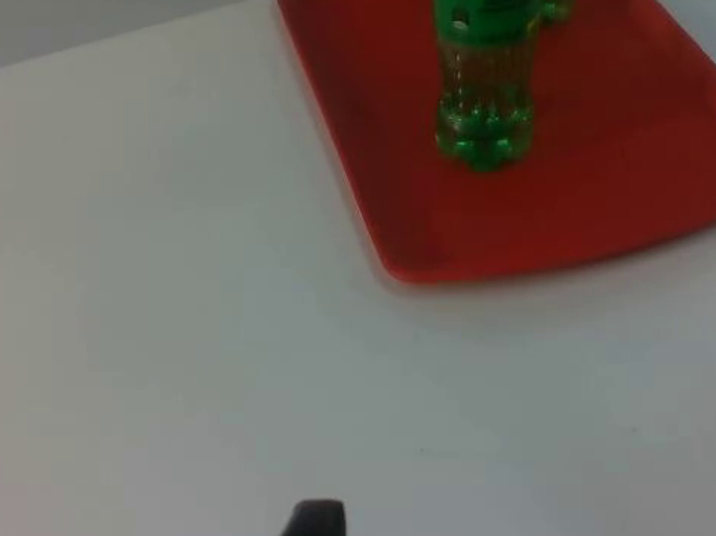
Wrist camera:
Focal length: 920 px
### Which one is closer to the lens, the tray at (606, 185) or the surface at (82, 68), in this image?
the tray at (606, 185)

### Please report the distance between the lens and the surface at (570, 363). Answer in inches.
about 19.1 in

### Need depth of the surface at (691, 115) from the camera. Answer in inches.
about 23.7 in

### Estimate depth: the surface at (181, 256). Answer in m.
about 0.568 m

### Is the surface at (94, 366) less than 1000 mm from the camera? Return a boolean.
true

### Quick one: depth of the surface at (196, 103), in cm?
about 67.1 cm

